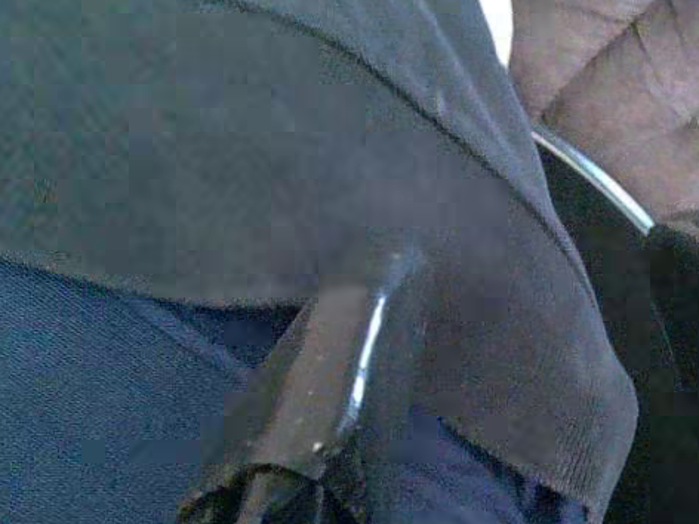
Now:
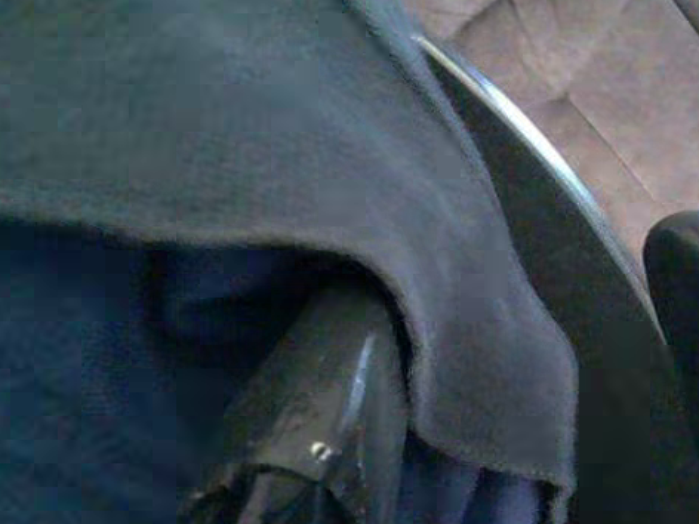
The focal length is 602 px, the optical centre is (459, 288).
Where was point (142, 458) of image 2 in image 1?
hidden
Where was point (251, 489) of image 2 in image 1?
on the gripper
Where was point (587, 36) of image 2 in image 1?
out of view
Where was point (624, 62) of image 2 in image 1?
out of view
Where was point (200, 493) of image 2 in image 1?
on the gripper
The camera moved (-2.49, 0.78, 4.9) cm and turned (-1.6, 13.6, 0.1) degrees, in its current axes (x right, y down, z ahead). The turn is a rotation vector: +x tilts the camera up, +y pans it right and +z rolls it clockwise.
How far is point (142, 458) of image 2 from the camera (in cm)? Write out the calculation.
Same point in image 1: hidden, so can't triangulate
Estimated depth ≈ 8.9 cm
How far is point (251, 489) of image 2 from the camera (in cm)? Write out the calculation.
Same point in image 1: it moves with the camera, so can't triangulate
Estimated depth ≈ 5.5 cm
